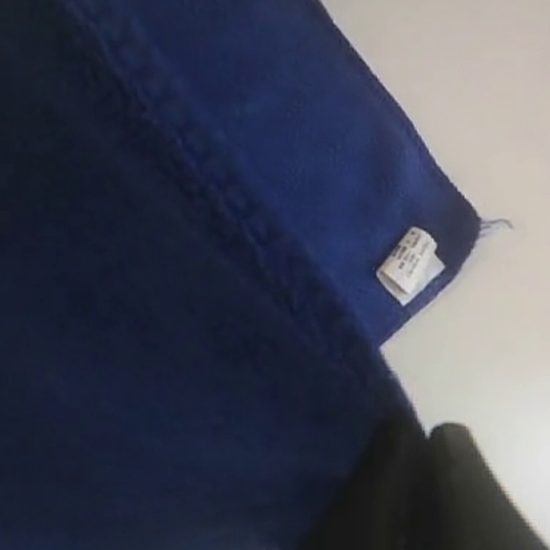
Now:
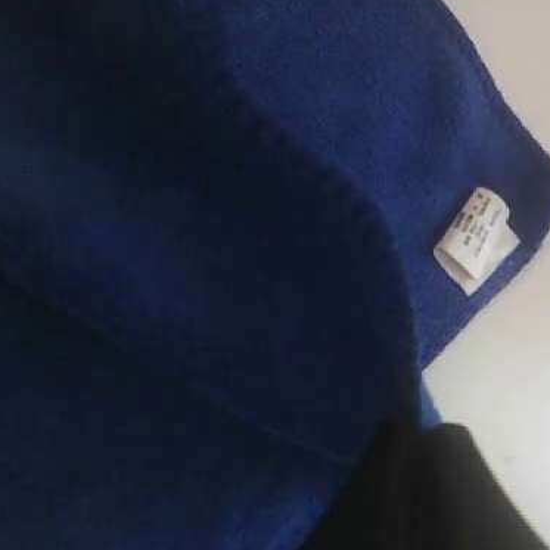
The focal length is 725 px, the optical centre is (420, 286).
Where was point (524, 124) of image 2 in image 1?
[452, 179]
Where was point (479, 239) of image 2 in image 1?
[411, 265]
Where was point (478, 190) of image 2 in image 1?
[412, 229]
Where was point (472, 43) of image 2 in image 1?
[411, 120]
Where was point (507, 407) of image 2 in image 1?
[432, 389]
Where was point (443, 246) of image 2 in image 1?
[383, 270]
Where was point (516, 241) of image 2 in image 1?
[442, 266]
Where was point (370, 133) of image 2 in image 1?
[330, 187]
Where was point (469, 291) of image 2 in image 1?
[404, 302]
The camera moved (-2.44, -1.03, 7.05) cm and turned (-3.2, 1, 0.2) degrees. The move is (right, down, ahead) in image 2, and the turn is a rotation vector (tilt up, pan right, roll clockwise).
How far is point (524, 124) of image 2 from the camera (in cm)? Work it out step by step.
In image 1: (452, 179)
Lens distortion: small
Without the rotation = (452, 179) rotated by (3.2, -1, -0.2) degrees = (439, 137)
Shift in x = 439 - 524 = -85 px
Pixels from centre = 439 - 420 = 19 px
Depth = (focal length · move right - pixels from centre · move ahead) / shift = (725 · (-2.44) - 19 · 7.05) / (-85) = (-1769 - 133.95) / (-85) = -1902.95 / (-85) = 22.4 cm
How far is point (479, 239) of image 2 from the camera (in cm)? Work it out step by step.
In image 1: (411, 265)
Lens distortion: small
Without the rotation = (411, 265) rotated by (3.2, -1, -0.2) degrees = (398, 224)
Shift in x = 398 - 479 = -81 px
Pixels from centre = 398 - 420 = -22 px
Depth = (focal length · move right - pixels from centre · move ahead) / shift = (725 · (-2.44) - (-22) · 7.05) / (-81) = (-1769 - (-155.1)) / (-81) = -1613.9 / (-81) = 19.9 cm
